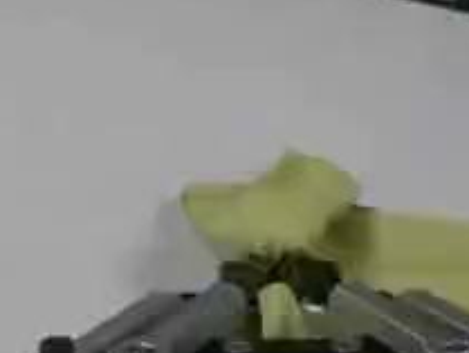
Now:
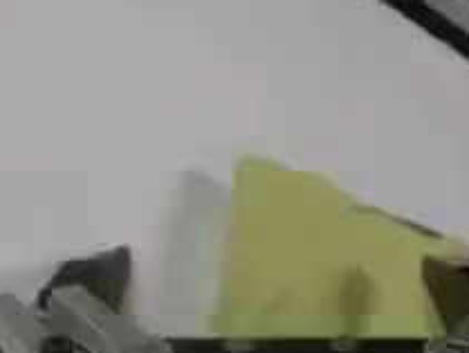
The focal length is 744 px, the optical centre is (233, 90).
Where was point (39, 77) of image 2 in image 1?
[127, 130]
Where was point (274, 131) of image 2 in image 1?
[363, 132]
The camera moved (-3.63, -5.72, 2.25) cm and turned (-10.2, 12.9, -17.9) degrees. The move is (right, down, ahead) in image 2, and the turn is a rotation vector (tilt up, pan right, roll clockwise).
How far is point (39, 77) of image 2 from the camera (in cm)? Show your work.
In image 1: (127, 130)
Lens distortion: small
Corrected for the turn = (127, 130) rotated by (10.2, -12.9, 17.9) degrees = (-39, -68)
Shift in y = -68 − 77 = -145 px
Pixels from centre = -68 − 90 = -158 px
Depth = (focal length × move down − pixels from centre × move ahead) / shift = (744 × (-5.72) − (-158) × 2.25) / (-145) = (-4255.68 − (-355.5)) / (-145) = -3900.18 / (-145) = 26.9 cm
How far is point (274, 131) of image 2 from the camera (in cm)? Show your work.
In image 1: (363, 132)
Lens distortion: small
Corrected for the turn = (363, 132) rotated by (10.2, -12.9, 17.9) degrees = (198, 13)
Shift in y = 13 − 131 = -118 px
Pixels from centre = 13 − 90 = -77 px
Depth = (focal length × move down − pixels from centre × move ahead) / shift = (744 × (-5.72) − (-77) × 2.25) / (-118) = (-4255.68 − (-173.25)) / (-118) = -4082.43 / (-118) = 34.6 cm
